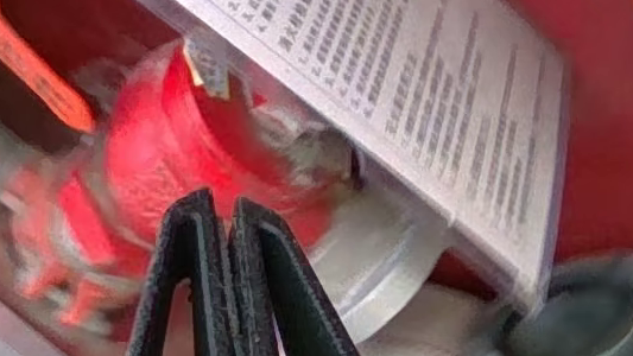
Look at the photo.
Prompt: The point at <627, 87> closer than 27 centimeters to the lens? Write 1 for yes and 0 for no.
Response: 0

Prompt: Can you tell how far the point at <616, 30> is from the camera? In centimeters, please. Use a full sentence.
Response: The estimated depth of the point at <616, 30> from the camera is 36.1 centimeters.

Prompt: The point at <483, 6> to the point at <412, 65>, how far? In centimeters, please. Use a full sentence.
Response: The straight-line distance between the point at <483, 6> and the point at <412, 65> is 7.0 centimeters.

Prompt: How far is the point at <483, 6> from where the picture was taken? In centimeters, please. Use a full sentence.
Response: Measured from the camera, the point at <483, 6> is 34.4 centimeters away.

Prompt: At what distance from the camera does the point at <412, 65> appear? In centimeters, please. Use a full sentence.
Response: Relative to the camera, the point at <412, 65> sits at a depth of 29.1 centimeters.

Prompt: Which one's nearer, the point at <396, 75> or the point at <29, 264>? Use a full sentence.
Response: Of the point at <396, 75> and the point at <29, 264>, nearest the camera position is the point at <396, 75>.

Prompt: Can you tell if the point at <214, 100> is more than 20 centimeters away from the camera? Write 1 for yes and 0 for no.
Response: 1

